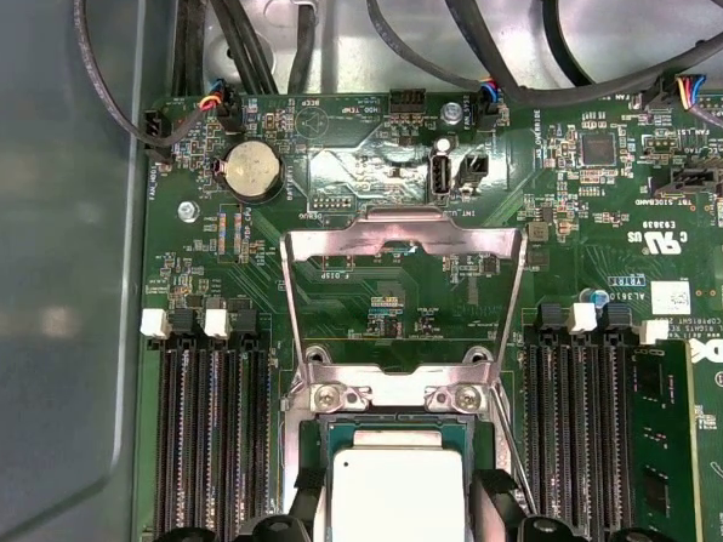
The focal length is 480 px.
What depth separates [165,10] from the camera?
192 mm

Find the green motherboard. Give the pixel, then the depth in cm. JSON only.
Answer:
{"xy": [376, 166], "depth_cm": 17.3}

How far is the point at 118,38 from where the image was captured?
16.1 cm

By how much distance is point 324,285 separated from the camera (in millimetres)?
169

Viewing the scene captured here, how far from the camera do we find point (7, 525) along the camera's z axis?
0.367ft

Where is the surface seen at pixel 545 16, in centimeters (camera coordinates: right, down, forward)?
(7.1, -9.9, 18.5)

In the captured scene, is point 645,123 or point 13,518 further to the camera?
point 645,123

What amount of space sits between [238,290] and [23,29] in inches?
3.65

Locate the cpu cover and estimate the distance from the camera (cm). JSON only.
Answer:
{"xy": [397, 235], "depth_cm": 15.1}

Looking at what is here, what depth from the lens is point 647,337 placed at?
143mm

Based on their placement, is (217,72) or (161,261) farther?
(217,72)

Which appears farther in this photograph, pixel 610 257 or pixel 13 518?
pixel 610 257

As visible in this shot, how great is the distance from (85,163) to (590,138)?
0.549 feet

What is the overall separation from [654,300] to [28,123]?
0.195 meters

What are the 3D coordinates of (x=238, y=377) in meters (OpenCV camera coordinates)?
(-0.042, 0.037, 0.163)

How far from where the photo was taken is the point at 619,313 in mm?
145

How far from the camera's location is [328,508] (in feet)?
0.491

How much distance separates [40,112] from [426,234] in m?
0.111

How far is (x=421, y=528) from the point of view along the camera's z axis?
14.9 centimetres
